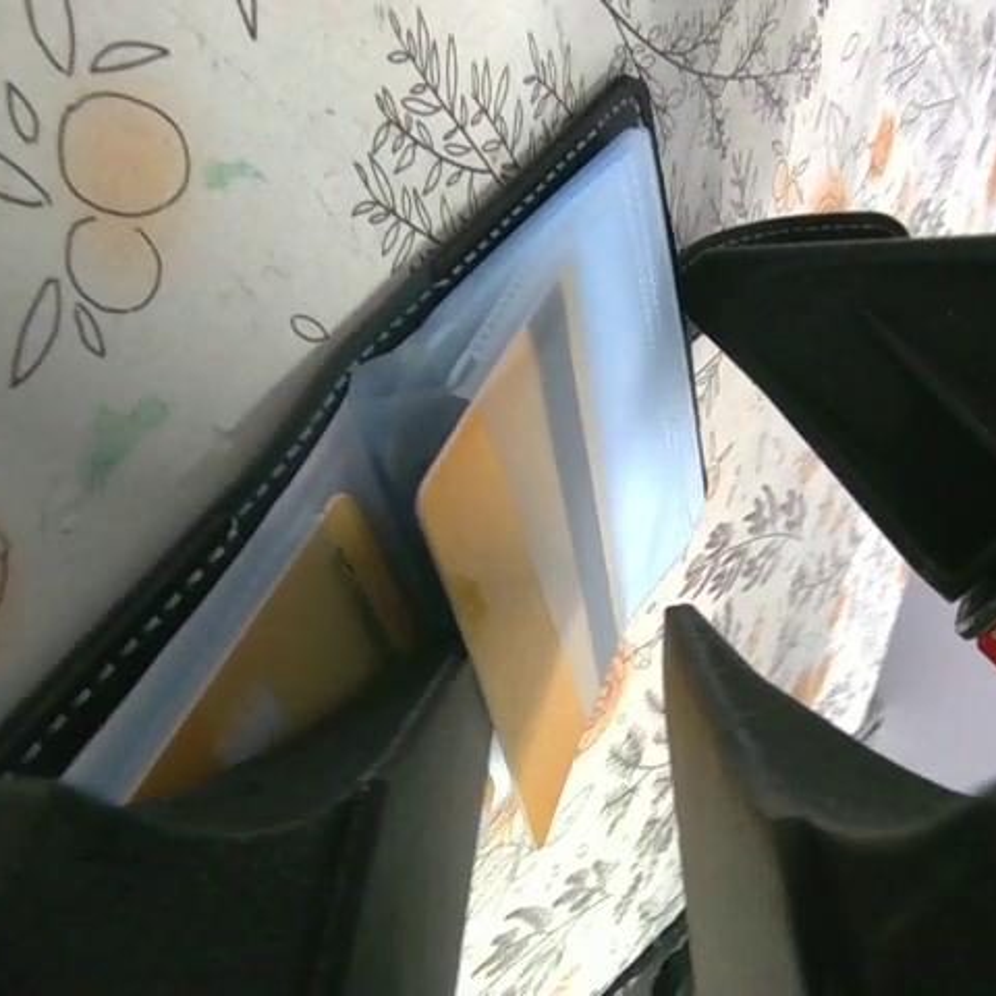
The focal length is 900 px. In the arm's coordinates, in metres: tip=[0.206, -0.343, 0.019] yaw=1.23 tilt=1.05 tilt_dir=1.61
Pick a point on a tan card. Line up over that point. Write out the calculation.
Tan card: pixel (519, 592)
Spot straight below the gripper: (558, 611)
Offset right in the picture ≈ -0.011 m
Offset up in the picture ≈ 0.012 m
Picture right, in the arm's axes = (cos(yaw), sin(yaw)) = (cos(1.23), sin(1.23)) = (0.334, 0.942)
Picture up, in the arm's axes = (-sin(yaw), cos(yaw)) = (-0.942, 0.334)
Move = offset right × picture right + offset up × picture up = -0.011 × (0.334, 0.942) + 0.012 × (-0.942, 0.334) = (-0.015, -0.006) m
Goal = tip + move = (0.206, -0.343) + (-0.015, -0.006) = (0.191, -0.349) m
Length of the move = √((-0.015)² + (-0.006)²) = 0.016 m
Already lined up (within 0.02 m)? 0.016 < 0.02, so yes
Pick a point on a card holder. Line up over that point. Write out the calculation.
Card holder: pixel (633, 416)
Spot straight below the gripper: (558, 611)
Offset right in the picture ≈ 0.032 m
Offset up in the picture ≈ 0.023 m
Picture right, in the arm's axes = (cos(yaw), sin(yaw)) = (cos(1.23), sin(1.23)) = (0.334, 0.942)
Picture up, in the arm's axes = (-sin(yaw), cos(yaw)) = (-0.942, 0.334)
Move = offset right × picture right + offset up × picture up = 0.032 × (0.334, 0.942) + 0.023 × (-0.942, 0.334) = (-0.011, 0.038) m
Goal = tip + move = (0.206, -0.343) + (-0.011, 0.038) = (0.195, -0.305) m
Length of the move = √((-0.011)² + 0.038²) = 0.040 m
Already lined up (within 0.02 m)? 0.040 ≥ 0.02, so no
